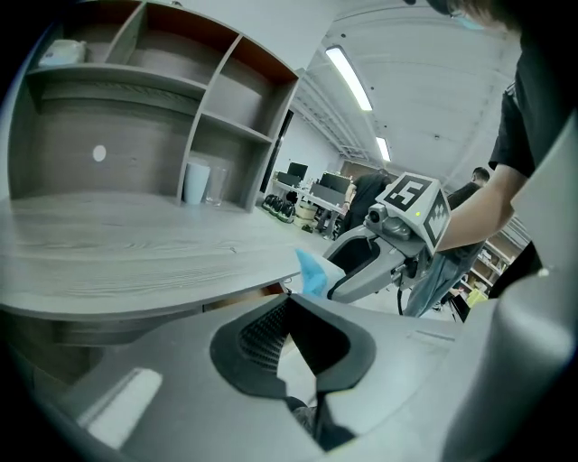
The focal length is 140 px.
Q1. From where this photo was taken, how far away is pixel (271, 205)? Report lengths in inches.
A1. 126

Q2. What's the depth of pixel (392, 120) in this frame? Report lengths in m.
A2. 1.94

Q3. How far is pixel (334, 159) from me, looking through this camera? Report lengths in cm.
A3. 467

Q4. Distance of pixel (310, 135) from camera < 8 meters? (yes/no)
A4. yes

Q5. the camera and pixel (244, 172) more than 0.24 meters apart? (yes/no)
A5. yes

